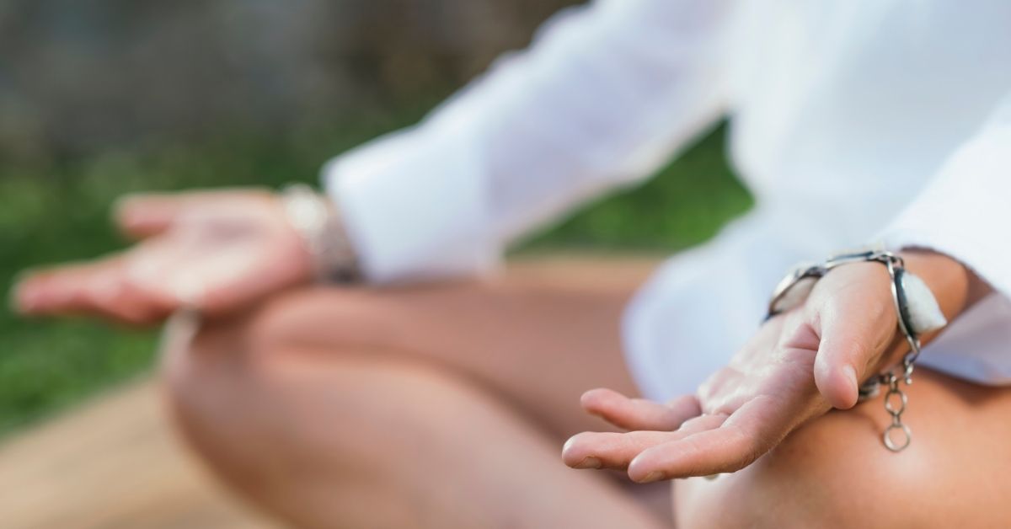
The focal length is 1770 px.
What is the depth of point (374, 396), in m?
1.084
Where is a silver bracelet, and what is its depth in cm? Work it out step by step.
Pixel: (909, 318)
Opposite edges: (832, 258), (911, 440)
Size in pixels = sqrt((911 - 832)^2 + (440 - 258)^2) = 198 px
Real size: about 8.5 cm
Distance = focal length * real size / size in pixels = 1770 * 8.5 / 198 = 76.0 cm
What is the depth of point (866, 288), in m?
0.736
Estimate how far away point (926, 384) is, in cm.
79.2
